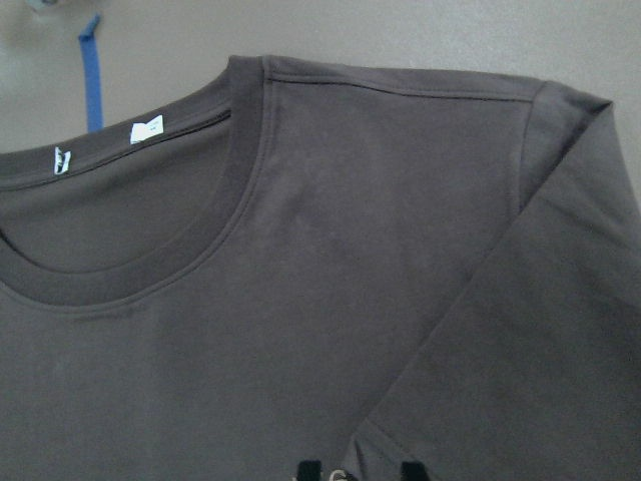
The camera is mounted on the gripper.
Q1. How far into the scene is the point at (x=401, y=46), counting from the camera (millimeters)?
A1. 232 mm

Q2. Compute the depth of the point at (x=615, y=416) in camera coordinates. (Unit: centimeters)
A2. 17.5 cm

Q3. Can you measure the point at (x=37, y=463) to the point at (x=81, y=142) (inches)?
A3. 6.6 in

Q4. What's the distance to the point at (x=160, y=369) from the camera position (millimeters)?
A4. 220 mm

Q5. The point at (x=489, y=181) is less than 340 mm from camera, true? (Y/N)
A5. Y

